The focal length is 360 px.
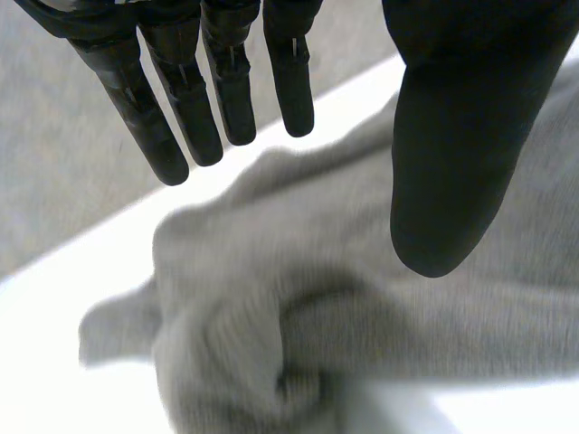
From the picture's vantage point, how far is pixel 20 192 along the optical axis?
59.3cm

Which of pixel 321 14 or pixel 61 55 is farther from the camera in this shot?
pixel 321 14

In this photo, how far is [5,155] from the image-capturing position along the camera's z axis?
0.57 metres

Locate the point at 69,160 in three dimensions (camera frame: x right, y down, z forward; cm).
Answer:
(-38.2, -10.3, 60.8)

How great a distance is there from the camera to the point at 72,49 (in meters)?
0.56

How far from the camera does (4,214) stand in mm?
594

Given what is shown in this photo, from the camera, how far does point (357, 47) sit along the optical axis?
770 millimetres

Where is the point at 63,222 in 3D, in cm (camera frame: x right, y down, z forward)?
(-40.8, 0.5, 63.5)

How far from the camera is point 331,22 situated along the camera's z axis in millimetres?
728

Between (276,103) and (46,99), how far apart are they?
0.40 m

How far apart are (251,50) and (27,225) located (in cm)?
51.5

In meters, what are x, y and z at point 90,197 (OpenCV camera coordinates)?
(-0.362, -0.041, 0.640)

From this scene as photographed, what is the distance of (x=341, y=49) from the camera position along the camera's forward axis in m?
0.76

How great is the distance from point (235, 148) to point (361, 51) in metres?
0.36

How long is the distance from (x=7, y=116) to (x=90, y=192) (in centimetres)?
16.4

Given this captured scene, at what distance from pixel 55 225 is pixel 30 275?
0.10 meters

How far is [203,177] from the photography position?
0.64 meters

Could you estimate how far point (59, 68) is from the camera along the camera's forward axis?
1.845 feet

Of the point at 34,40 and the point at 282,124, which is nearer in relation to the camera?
the point at 34,40

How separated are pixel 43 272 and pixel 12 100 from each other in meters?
0.28
